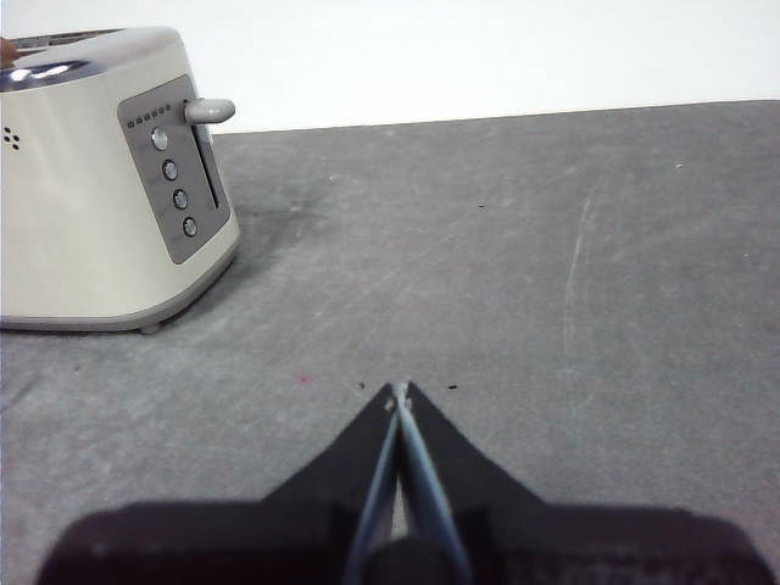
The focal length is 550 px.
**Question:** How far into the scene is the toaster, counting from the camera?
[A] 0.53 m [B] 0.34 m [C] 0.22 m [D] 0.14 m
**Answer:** B

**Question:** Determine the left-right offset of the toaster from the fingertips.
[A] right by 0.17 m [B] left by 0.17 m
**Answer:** B

